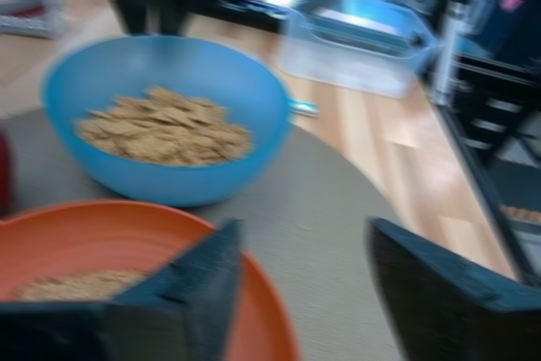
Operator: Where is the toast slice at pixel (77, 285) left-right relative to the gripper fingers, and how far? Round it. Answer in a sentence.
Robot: Laterally, the toast slice at pixel (77, 285) lies away from the gripper tips by 12 cm to the left.
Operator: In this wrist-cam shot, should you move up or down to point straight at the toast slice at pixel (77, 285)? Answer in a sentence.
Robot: Pointing the TCP at the toast slice at pixel (77, 285) means moving it in the image down.
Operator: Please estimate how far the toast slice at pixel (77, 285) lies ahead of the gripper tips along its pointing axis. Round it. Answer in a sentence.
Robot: Along the gripper's pointing direction, the toast slice at pixel (77, 285) lies ahead of the fingertips by 6 cm.
